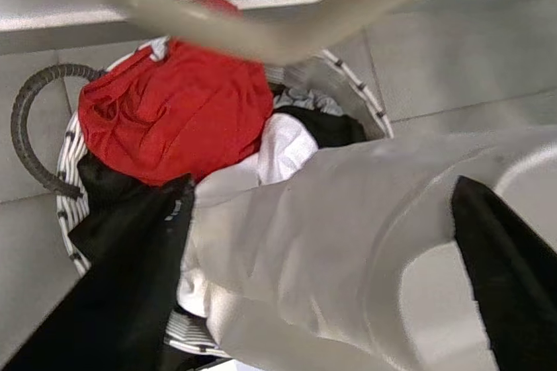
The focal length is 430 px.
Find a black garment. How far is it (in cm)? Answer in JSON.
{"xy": [337, 131], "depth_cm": 51.6}
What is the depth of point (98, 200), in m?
0.444
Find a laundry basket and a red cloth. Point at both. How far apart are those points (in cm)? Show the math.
Laundry basket: pixel (322, 73), depth ≈ 51.8 cm
Red cloth: pixel (175, 112), depth ≈ 42.3 cm
Difference across the image ≈ 16.8 cm
Depth difference = 51.8 - 42.3 = 9.5 cm
Total distance = √(difference across the image² + depth difference²) = √(16.8² + 9.5²) = 19.3 cm
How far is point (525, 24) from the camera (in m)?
1.089
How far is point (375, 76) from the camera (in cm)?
93.0
